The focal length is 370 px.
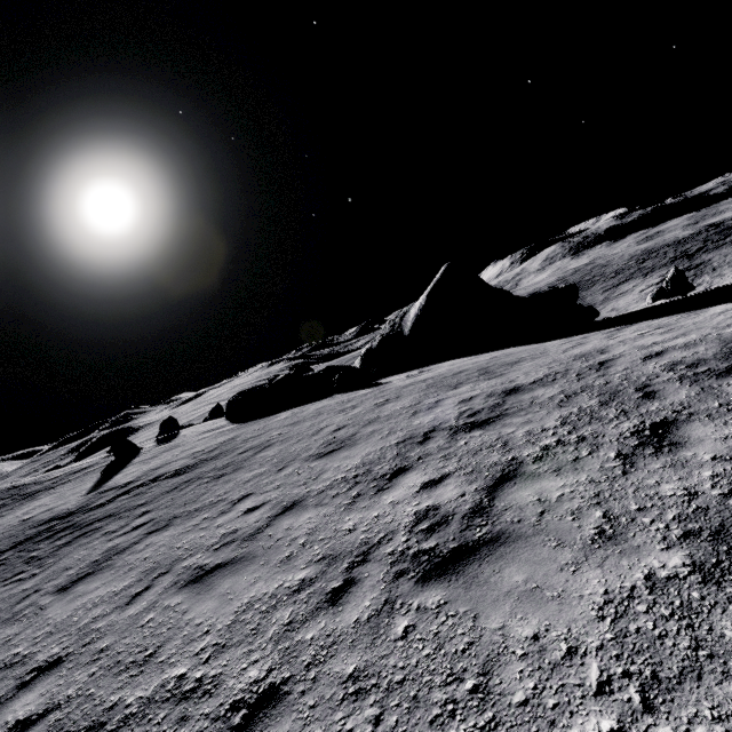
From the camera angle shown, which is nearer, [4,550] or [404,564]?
[404,564]

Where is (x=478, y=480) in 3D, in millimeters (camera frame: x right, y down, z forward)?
(1709, 1743, 5551)

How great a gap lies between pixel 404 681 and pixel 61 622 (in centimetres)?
661

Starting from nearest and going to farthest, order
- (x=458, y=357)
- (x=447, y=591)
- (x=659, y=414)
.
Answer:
1. (x=447, y=591)
2. (x=659, y=414)
3. (x=458, y=357)

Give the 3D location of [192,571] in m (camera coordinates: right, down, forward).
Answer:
(-2.93, 3.47, 6.18)

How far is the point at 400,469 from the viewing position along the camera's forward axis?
23.0 feet

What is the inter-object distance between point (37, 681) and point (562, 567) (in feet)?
22.4

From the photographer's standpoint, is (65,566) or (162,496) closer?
(65,566)

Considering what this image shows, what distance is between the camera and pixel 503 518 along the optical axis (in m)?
4.46

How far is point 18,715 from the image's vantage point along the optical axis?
4387mm

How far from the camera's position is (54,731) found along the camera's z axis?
155 inches

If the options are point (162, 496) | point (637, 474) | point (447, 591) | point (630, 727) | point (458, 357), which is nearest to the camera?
point (630, 727)

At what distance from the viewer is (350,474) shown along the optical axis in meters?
7.66

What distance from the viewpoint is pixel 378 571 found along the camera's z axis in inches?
174

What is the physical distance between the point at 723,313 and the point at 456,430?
830 cm

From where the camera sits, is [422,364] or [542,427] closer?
[542,427]

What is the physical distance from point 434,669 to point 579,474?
305cm

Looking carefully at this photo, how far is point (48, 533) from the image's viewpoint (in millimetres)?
12523

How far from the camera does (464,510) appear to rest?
16.2ft

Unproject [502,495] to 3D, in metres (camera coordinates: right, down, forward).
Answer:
(1.85, 1.75, 4.94)

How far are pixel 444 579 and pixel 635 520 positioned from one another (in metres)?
2.01

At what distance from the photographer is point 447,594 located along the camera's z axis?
145 inches

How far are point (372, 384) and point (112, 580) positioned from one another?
14077 millimetres
